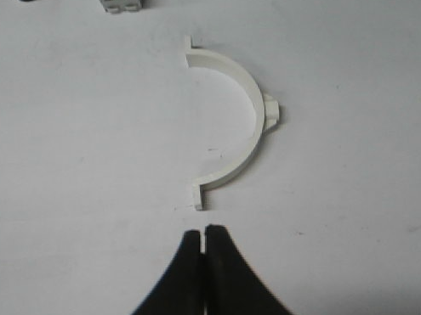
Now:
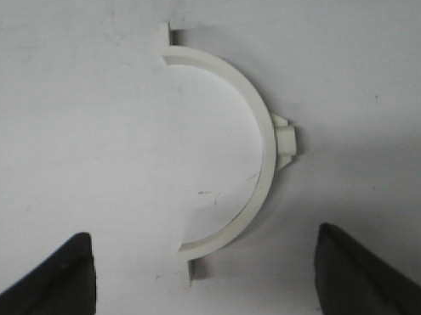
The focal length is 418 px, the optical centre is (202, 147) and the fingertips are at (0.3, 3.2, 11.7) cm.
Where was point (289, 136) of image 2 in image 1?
[274, 104]
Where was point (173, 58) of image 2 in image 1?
[193, 57]
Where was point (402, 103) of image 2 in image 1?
[357, 91]
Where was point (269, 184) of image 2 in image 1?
[258, 137]
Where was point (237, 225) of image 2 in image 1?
[235, 163]
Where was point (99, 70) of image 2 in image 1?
[141, 71]
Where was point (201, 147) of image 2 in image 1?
[210, 119]
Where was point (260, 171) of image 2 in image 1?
[253, 134]
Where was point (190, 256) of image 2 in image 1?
[201, 182]
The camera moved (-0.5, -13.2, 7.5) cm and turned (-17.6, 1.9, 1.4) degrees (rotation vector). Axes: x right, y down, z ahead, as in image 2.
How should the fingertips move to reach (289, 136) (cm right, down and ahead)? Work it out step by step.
Same point in image 1: (274, 104)
Lens distortion: small
Without the rotation = (274, 104) rotated by (17.6, -1.9, -1.4) degrees = (262, -36)
Shift in y = -36 − 136 = -172 px
Pixels from centre = -36 − 147 = -183 px
Depth = (focal length × move down − pixels from centre × move ahead) ÷ shift = (418 × (-13.2) − (-183) × 7.5) ÷ (-172) = (-5517.6 − (-1372.5)) ÷ (-172) = -4145.1 ÷ (-172) = 24.1 cm
Right of the camera = (x − centre x) × depth ÷ focal length = (289 − 202) × 24.1 ÷ 418 = 5.0 cm
Down from the camera = (y − centre y) × depth ÷ focal length = (136 − 147) × 24.1 ÷ 418 = -0.6 cm
Offset = (right, down, depth) − fingertips = (5.0, -0.6, 24.1) − (0.3, 3.2, 11.7) = (4.7, -3.8, 12.4) cm
Would the fingertips close on that exact spot? no
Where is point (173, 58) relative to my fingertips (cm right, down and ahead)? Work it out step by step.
Same point in image 1: (193, 57)
Lens distortion: small
Without the rotation = (193, 57) rotated by (17.6, -1.9, -1.4) degrees = (173, -92)
Shift in y = -92 − 58 = -150 px
Pixels from centre = -92 − 147 = -239 px
Depth = (focal length × move down − pixels from centre × move ahead) ÷ shift = (418 × (-13.2) − (-239) × 7.5) ÷ (-150) = (-5517.6 − (-1792.5)) ÷ (-150) = -3725.1 ÷ (-150) = 24.8 cm
Right of the camera = (x − centre x) × depth ÷ focal length = (173 − 202) × 24.8 ÷ 418 = -1.7 cm
Down from the camera = (y − centre y) × depth ÷ focal length = (58 − 147) × 24.8 ÷ 418 = -5.3 cm
Offset = (right, down, depth) − fingertips = (-1.7, -5.3, 24.8) − (0.3, 3.2, 11.7) = (-2.0, -8.5, 13.1) cm
Would the fingertips close on that exact spot? no
